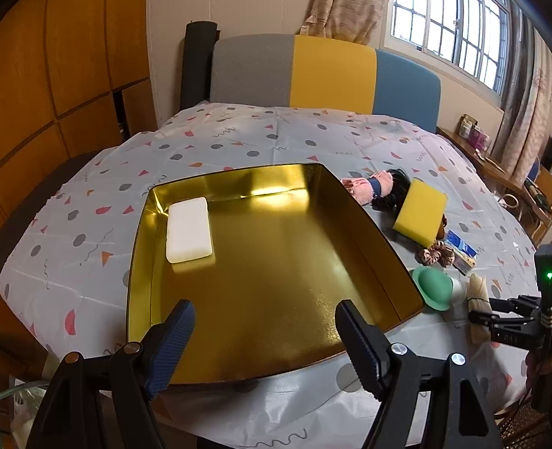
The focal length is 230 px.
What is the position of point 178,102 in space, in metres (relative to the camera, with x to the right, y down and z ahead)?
(-0.608, -0.790, 1.211)

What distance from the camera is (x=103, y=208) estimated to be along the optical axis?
33.8 centimetres

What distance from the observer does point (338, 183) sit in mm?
321

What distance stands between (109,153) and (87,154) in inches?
6.45

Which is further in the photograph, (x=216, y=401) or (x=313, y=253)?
(x=313, y=253)

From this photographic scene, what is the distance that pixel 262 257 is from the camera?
0.28 metres

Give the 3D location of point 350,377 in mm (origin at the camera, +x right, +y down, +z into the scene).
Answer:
(74, 144, 174)

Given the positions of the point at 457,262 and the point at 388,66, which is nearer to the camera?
the point at 457,262

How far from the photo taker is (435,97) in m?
0.79

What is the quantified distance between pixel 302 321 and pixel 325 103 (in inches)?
37.65

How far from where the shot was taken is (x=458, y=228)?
1.216 ft

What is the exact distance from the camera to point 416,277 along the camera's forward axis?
0.25 metres

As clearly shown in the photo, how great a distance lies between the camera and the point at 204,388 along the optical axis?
14.8cm

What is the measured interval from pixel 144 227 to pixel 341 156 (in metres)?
0.46

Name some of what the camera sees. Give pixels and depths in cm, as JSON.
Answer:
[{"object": "white sponge", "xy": [188, 230], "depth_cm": 27.6}]

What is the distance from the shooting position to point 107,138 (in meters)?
0.84

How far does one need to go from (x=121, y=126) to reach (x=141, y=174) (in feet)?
2.89
